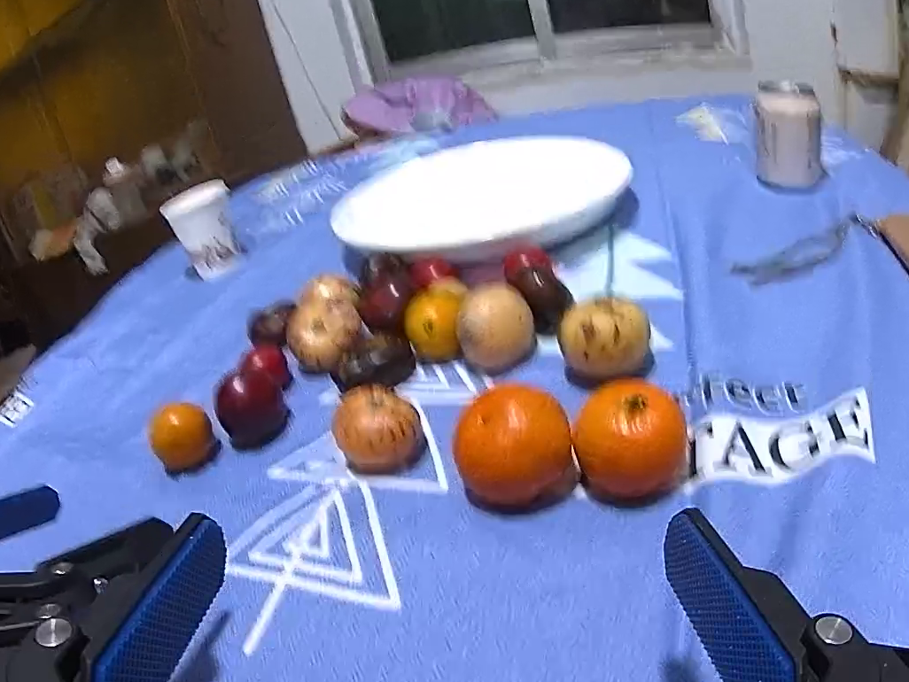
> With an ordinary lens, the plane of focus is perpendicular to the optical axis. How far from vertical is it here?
About 32 degrees
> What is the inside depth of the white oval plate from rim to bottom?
About 0.031 meters
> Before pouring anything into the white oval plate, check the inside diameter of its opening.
About 0.246 meters
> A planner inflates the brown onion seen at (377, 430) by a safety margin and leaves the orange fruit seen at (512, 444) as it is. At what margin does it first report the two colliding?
About 0.032 meters
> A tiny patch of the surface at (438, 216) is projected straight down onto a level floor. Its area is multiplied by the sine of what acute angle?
About 87 degrees
